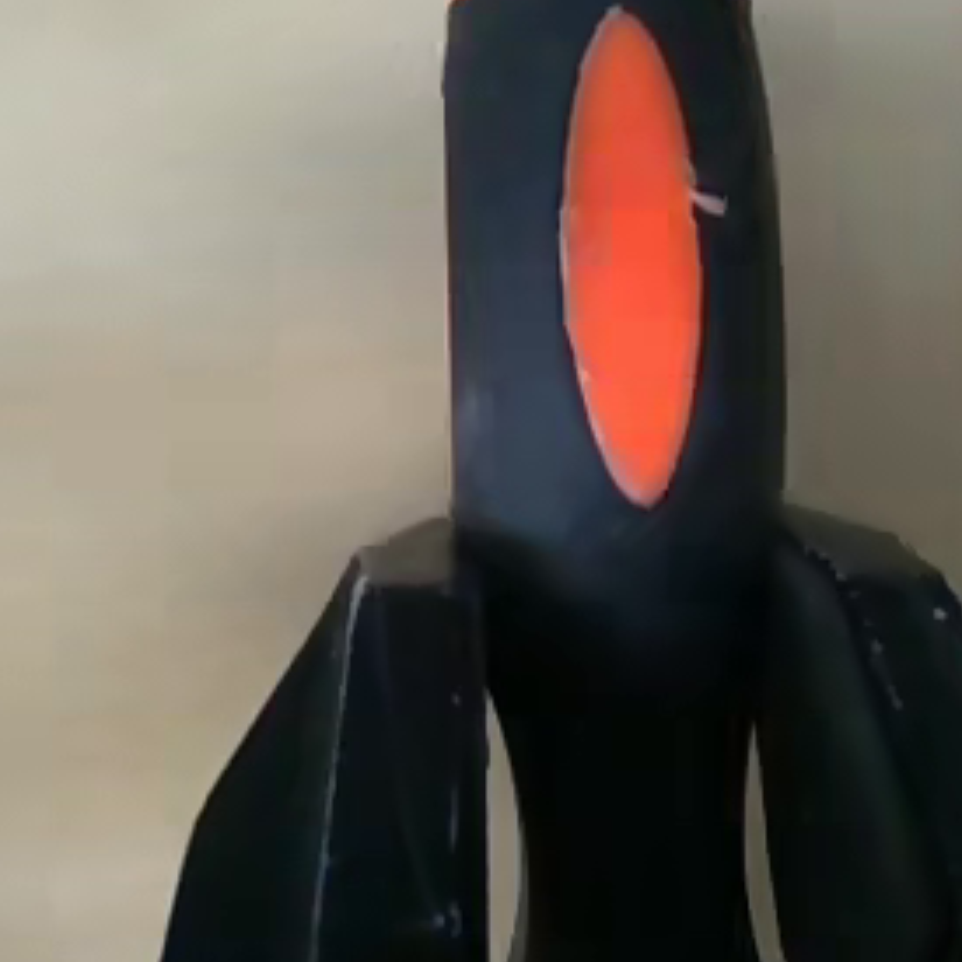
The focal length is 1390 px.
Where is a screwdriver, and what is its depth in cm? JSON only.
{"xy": [613, 397], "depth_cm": 8.8}
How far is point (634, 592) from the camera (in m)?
0.088
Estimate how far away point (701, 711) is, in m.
0.090
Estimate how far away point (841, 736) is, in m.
0.077
